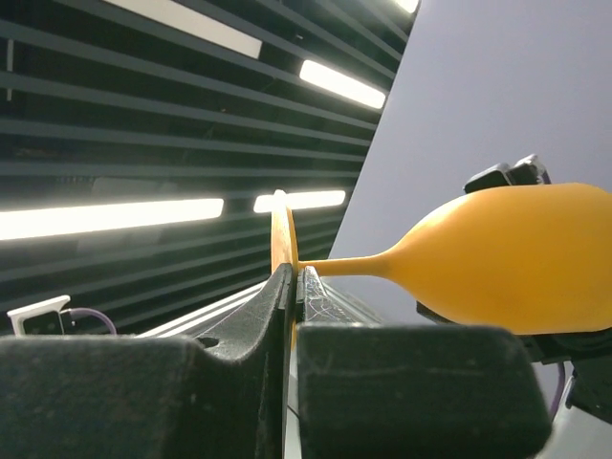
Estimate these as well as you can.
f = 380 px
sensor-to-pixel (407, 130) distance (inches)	29
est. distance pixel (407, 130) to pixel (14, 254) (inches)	66
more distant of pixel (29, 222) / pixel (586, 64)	pixel (29, 222)
